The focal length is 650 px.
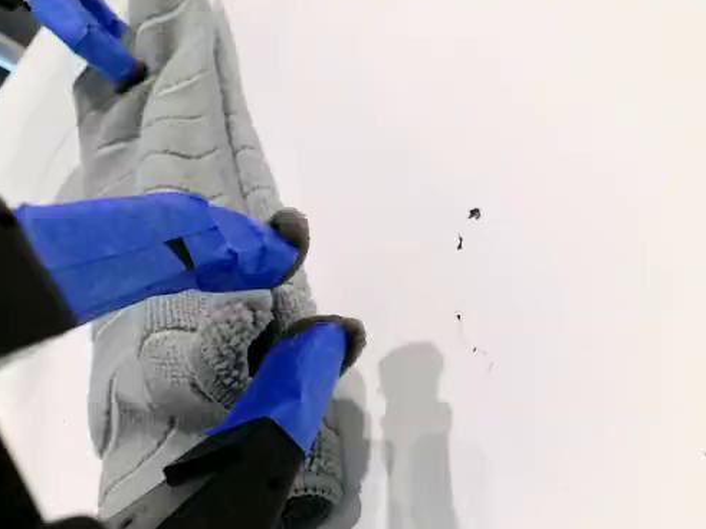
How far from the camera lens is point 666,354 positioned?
0.385 feet

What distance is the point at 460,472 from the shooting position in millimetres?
139

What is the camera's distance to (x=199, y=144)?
0.241 meters

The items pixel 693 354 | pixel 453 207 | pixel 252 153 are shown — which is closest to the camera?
pixel 693 354

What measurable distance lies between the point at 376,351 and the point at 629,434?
0.215 ft

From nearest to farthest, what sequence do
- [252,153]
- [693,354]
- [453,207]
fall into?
[693,354], [453,207], [252,153]

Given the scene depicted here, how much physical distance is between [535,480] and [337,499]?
49mm

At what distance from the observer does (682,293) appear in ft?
0.388

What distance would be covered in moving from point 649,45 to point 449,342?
0.079m

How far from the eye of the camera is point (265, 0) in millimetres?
276

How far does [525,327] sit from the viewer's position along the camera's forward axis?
0.138 metres

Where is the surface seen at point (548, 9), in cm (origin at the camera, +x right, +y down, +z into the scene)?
(4.9, -6.4, 16.1)

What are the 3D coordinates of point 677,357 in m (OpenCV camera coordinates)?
(0.059, 0.017, 0.116)

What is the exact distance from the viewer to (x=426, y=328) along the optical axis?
156mm

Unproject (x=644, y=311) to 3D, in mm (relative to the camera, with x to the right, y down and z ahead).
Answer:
(56, 9, 122)

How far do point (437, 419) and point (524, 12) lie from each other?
106 mm

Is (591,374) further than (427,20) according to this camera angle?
No

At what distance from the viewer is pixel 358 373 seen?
16.6cm

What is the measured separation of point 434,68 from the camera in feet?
0.601

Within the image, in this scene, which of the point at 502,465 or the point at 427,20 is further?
the point at 427,20

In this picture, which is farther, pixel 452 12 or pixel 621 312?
pixel 452 12

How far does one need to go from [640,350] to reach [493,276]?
37 millimetres
